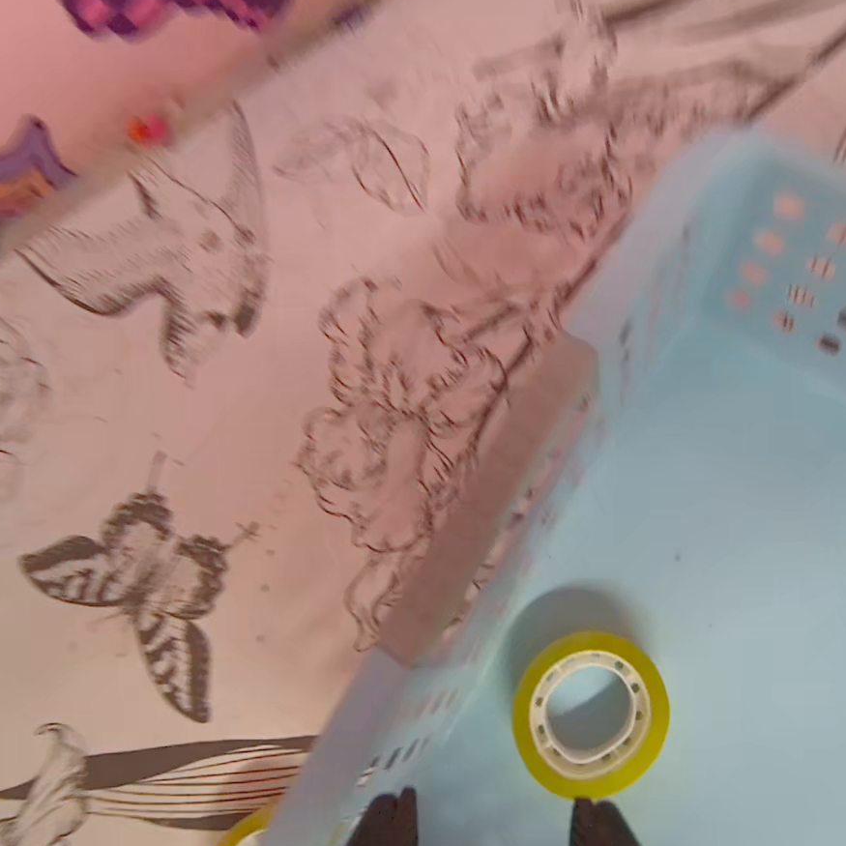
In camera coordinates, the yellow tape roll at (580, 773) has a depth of twenty centimetres.
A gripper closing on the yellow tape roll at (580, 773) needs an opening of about five centimetres.
